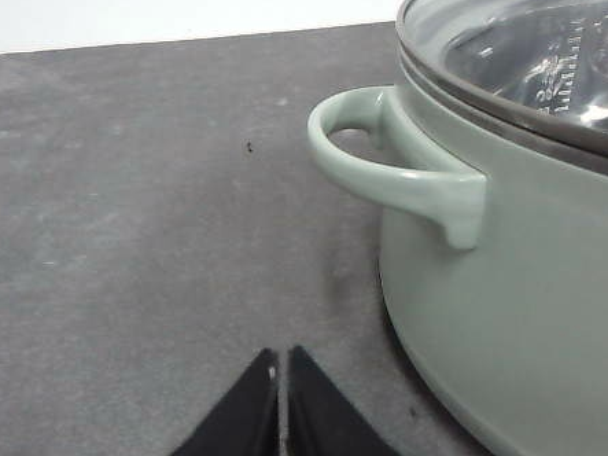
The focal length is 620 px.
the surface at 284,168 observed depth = 44.8 centimeters.
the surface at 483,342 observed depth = 19.7 centimeters.
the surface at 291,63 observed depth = 63.3 centimeters.
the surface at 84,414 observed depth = 27.3 centimeters.
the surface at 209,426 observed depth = 9.5 centimeters.
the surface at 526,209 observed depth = 16.5 centimeters.
